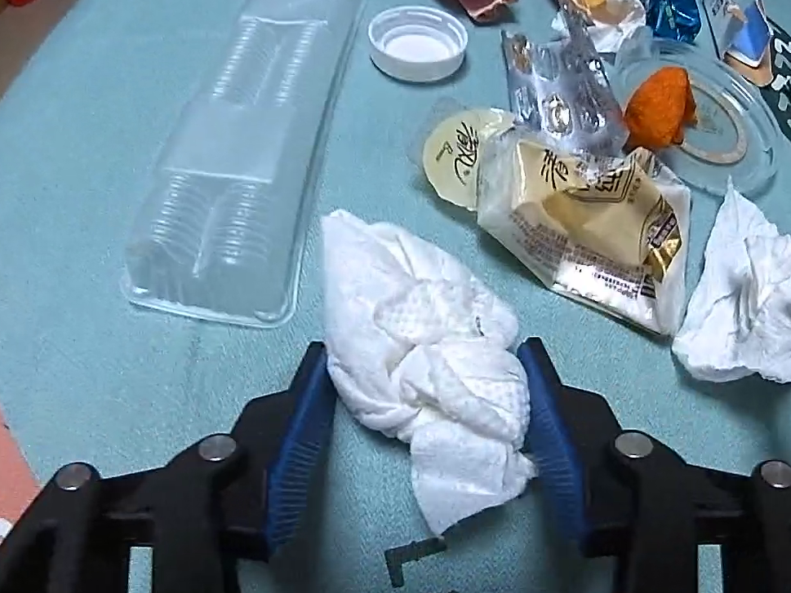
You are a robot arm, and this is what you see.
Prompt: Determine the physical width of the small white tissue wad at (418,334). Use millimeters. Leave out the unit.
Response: 45

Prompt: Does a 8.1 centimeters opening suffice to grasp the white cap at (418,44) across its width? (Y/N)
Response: Y

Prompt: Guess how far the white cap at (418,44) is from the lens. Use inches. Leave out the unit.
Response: 7.6

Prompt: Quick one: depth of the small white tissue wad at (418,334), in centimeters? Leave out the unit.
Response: 10.9

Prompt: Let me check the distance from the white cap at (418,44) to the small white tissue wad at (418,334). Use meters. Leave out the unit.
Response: 0.129

